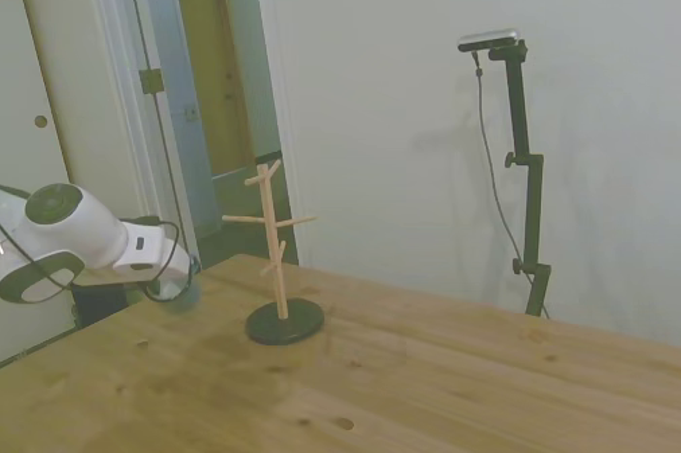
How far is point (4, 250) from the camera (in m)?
0.70
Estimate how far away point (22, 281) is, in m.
0.69
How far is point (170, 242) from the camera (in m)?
0.85
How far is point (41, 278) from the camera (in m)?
0.70
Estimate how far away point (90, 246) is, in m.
0.73
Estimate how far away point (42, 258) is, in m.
0.70
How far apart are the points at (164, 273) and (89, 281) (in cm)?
13.4
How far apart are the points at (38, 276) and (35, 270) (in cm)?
0.8
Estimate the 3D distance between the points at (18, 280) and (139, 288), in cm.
26.8
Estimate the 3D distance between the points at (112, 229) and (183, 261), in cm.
14.8
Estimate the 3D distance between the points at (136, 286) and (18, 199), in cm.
25.8
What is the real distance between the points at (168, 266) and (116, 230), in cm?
10.4
